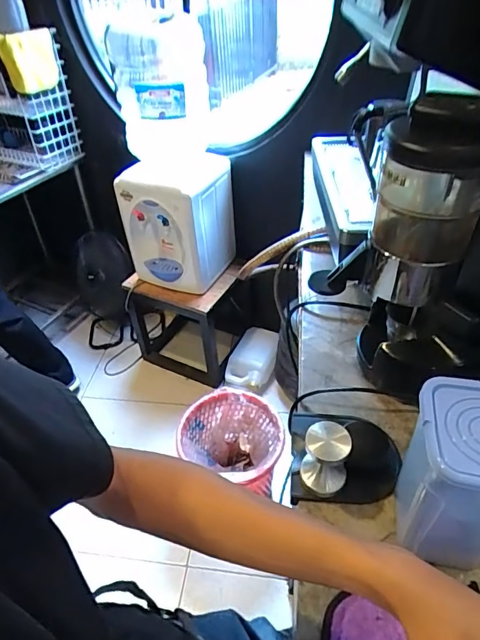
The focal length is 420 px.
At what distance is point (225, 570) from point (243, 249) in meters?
1.126

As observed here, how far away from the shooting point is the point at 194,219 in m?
1.381

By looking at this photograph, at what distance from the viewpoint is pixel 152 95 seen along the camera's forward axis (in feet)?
3.709

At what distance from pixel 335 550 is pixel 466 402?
20.1 cm

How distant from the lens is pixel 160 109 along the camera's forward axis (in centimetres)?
115.4

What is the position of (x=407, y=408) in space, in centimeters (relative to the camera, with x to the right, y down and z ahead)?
(24.5, 12.9, 61.7)

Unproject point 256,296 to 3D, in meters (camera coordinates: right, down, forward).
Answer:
(0.066, -0.096, 1.717)

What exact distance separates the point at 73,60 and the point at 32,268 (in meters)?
1.019

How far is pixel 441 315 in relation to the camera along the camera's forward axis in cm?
55.8

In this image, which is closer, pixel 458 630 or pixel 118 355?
pixel 458 630

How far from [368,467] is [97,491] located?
1.122ft

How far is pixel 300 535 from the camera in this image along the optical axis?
0.296 m

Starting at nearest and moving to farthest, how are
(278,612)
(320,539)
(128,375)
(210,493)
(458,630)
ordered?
(458,630)
(320,539)
(210,493)
(278,612)
(128,375)

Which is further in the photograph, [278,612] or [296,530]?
[278,612]

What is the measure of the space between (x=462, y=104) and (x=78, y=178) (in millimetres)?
1713

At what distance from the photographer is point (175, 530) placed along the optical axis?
1.127 feet

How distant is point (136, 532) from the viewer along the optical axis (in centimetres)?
136.7

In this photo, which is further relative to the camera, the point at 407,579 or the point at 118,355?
the point at 118,355

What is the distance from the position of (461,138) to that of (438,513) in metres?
0.357

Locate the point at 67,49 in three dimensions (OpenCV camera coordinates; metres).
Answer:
(-0.579, -0.906, 1.414)

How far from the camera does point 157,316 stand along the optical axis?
2.137 metres

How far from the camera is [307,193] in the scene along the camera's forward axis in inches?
53.60

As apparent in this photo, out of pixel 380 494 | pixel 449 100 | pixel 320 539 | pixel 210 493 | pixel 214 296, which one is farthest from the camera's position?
pixel 214 296
